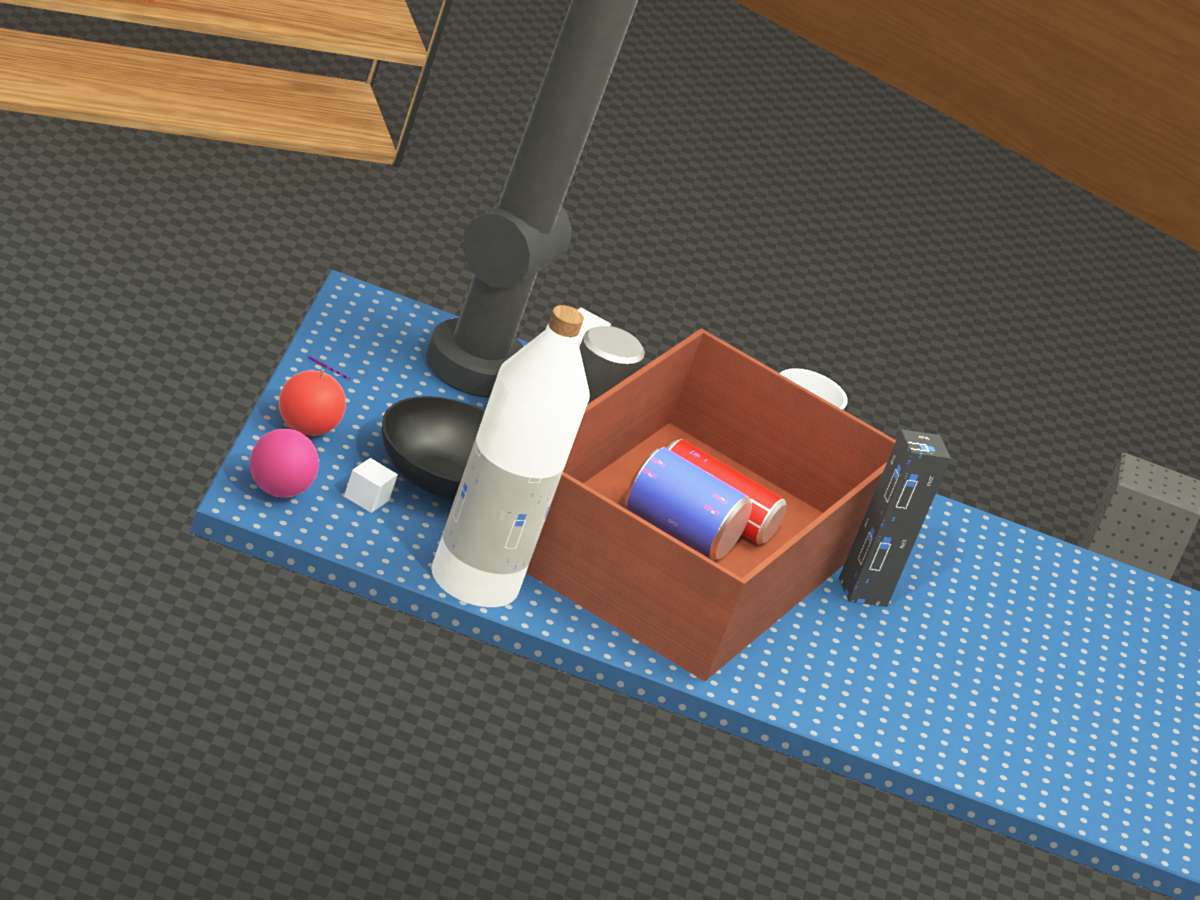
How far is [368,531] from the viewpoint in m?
3.557

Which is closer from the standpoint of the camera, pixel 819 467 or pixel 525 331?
pixel 819 467

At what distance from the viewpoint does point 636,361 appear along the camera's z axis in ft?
12.288

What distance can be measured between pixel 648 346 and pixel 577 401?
6.637 ft

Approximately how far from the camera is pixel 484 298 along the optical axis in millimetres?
3789

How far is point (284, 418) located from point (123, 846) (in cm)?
71.2

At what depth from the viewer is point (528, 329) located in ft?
17.576

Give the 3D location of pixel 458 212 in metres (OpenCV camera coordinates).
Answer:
(-0.216, -0.363, 5.586)

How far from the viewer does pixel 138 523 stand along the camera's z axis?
465.3 cm

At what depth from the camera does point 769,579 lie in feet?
11.590

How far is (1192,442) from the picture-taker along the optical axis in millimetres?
5693

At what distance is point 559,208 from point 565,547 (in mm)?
398

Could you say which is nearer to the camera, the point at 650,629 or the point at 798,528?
the point at 650,629

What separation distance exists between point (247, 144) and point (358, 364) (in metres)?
1.817

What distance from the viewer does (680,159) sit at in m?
5.961

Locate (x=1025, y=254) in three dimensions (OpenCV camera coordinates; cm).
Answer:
(70.6, -32.4, 605.8)

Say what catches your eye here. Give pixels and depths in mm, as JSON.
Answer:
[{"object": "block", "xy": [370, 485], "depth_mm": 3573}, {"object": "ball", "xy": [284, 463], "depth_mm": 3516}]

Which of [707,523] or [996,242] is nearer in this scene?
[707,523]
